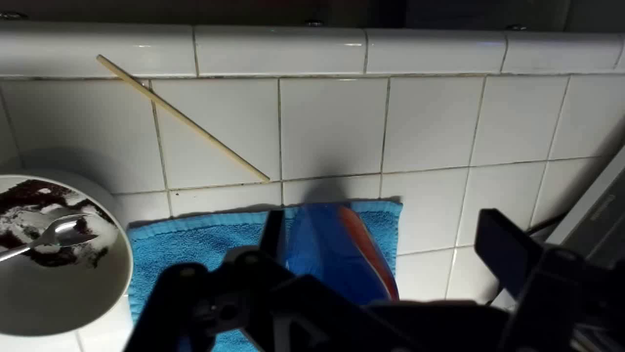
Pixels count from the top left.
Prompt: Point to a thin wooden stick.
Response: (185,120)

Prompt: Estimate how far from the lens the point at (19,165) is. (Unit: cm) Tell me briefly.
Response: In camera coordinates, the point at (19,165) has a depth of 30.6 centimetres.

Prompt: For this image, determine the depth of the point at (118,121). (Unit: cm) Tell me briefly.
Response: The camera sees the point at (118,121) at a depth of 31.2 centimetres.

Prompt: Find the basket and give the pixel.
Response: I can't tell, because I don't see any basket.

